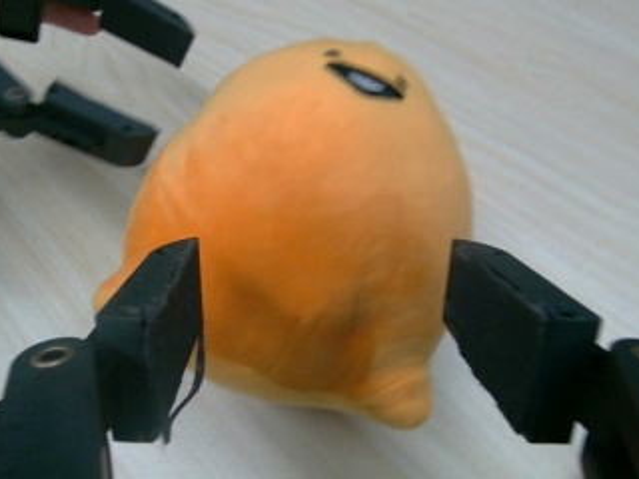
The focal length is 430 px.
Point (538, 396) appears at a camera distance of 2.9 inches.
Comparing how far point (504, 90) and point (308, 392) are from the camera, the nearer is point (308, 392).
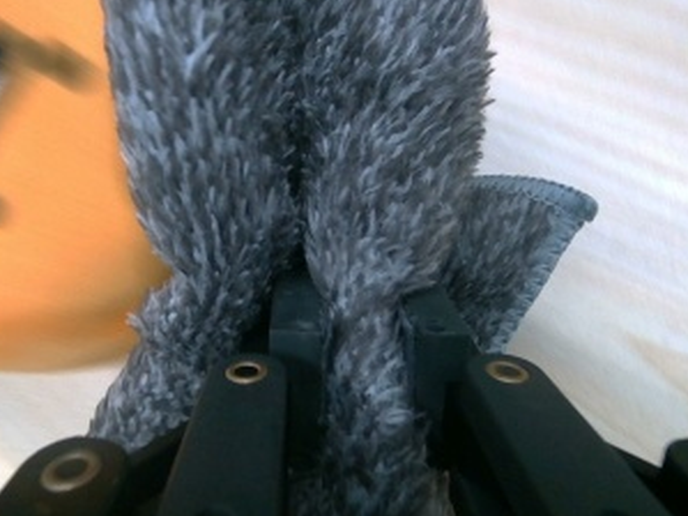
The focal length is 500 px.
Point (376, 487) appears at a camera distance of 3.1 inches.
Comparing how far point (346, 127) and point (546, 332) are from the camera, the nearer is point (346, 127).
